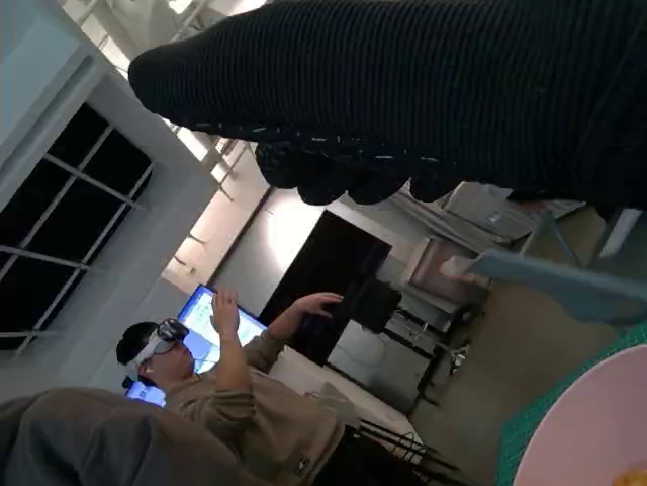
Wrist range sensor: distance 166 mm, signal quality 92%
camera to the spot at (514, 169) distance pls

In camera coordinates, the spot at (514, 169) has a depth of 6.8 centimetres.

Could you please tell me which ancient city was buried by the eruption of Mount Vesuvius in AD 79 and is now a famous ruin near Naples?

The city was Pompeii.

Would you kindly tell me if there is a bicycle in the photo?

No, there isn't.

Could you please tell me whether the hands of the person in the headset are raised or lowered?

Raised

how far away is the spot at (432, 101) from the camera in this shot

The spot at (432, 101) appears at a camera distance of 6.9 centimetres.

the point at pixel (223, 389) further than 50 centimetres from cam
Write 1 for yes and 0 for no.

1

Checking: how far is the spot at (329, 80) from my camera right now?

Seen from the camera, the spot at (329, 80) lies at a depth of 7.5 centimetres.

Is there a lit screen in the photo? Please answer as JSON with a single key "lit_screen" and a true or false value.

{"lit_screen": true}

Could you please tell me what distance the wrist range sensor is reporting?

The wrist range sensor is reporting a distance of 166 mm.

